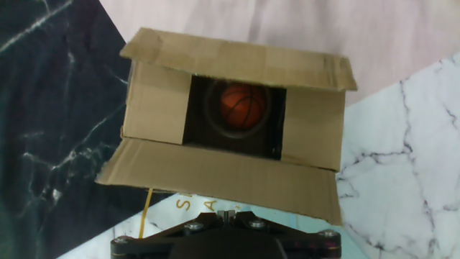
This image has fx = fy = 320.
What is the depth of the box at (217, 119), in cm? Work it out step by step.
Real span ≈ 21.2 cm
Edge pixels: (126, 103), (341, 141)
Span in pixels = sqrt((341 - 126)^2 + (141 - 103)^2) = 218 px
Depth = focal length * real span / span in pixels = 320 * 21.2 / 218 = 31.1 cm
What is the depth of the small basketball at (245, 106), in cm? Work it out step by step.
Real span ≈ 5.5 cm
Edge pixels: (221, 106), (266, 106)
Span in pixels = 266 - 221 = 45 px
Depth = focal length * real span / span in pixels = 320 * 5.5 / 45 = 39.1 cm
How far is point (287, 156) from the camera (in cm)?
32.6
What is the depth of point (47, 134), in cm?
45.4
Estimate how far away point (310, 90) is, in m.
0.32
